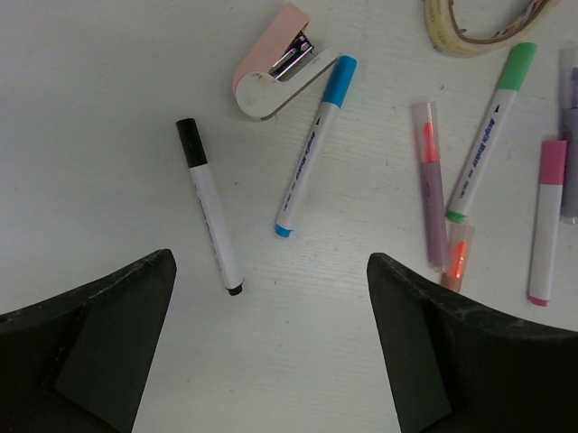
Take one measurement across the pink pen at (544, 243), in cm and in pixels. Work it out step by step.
Physical span ~ 12.1 cm
Edges: (539, 305), (554, 140)
Span in the image = sqrt((554 - 539)**2 + (305 - 140)**2) = 166 px
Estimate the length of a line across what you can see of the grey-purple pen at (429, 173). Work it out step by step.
Physical span ~ 12.1 cm
Edges: (423, 100), (438, 271)
Span in the image = sqrt((438 - 423)**2 + (271 - 100)**2) = 172 px
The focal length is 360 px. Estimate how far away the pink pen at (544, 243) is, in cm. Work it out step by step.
Depth = focal length * physical span / span in the image = 360 * 12.1 / 166 = 26.2 cm
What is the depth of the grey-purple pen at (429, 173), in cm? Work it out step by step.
Depth = focal length * physical span / span in the image = 360 * 12.1 / 172 = 25.3 cm
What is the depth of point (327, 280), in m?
0.26
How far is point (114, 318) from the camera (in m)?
0.10
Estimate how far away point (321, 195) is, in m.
0.25
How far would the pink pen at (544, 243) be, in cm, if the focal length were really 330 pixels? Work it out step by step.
Depth = focal length * physical span / span in the image = 330 * 12.1 / 166 = 24.1 cm
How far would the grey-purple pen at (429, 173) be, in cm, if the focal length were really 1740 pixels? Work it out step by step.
Depth = focal length * physical span / span in the image = 1740 * 12.1 / 172 = 122.4 cm
